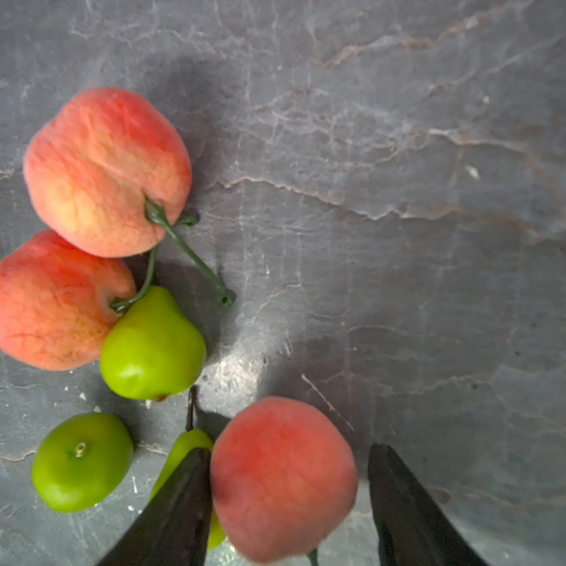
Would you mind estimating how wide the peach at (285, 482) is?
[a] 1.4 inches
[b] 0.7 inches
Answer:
a
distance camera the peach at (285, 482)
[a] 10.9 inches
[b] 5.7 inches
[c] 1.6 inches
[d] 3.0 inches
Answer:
d
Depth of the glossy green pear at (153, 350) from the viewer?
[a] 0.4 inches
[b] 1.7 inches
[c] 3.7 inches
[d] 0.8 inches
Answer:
c
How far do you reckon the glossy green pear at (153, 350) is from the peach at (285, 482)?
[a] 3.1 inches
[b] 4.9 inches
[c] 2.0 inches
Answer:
c
